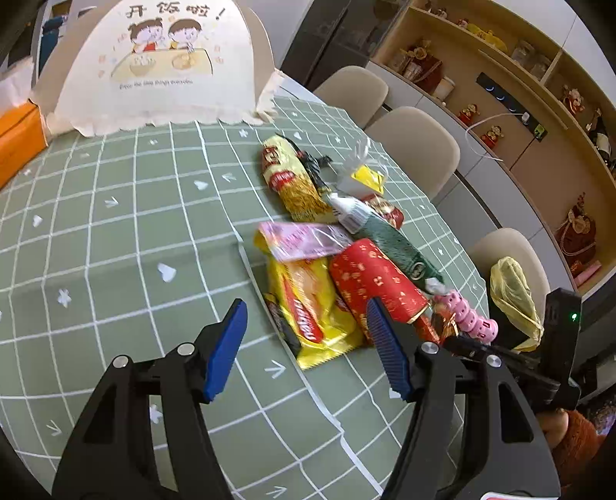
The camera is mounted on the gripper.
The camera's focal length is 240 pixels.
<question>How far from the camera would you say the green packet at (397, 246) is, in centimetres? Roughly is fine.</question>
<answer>Roughly 23 centimetres</answer>
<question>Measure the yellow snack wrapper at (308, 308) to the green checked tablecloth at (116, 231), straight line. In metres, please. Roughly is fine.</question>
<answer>Roughly 0.18 metres</answer>
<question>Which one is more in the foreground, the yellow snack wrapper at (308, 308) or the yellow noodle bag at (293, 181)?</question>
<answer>The yellow snack wrapper</answer>
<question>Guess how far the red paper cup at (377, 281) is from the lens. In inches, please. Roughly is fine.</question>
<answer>Roughly 8 inches</answer>
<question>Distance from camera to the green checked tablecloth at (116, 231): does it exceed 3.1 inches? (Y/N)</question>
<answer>Y</answer>
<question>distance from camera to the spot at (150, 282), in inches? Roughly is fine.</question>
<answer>Roughly 6 inches</answer>
